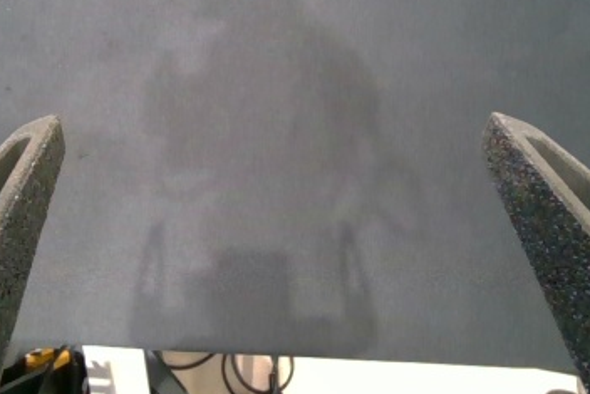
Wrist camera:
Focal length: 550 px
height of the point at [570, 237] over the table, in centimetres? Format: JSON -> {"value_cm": 21.3}
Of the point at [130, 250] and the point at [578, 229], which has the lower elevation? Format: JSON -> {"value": "point at [130, 250]"}
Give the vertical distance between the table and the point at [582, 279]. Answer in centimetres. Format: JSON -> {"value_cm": 21.5}
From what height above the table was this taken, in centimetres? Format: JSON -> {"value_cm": 30.6}
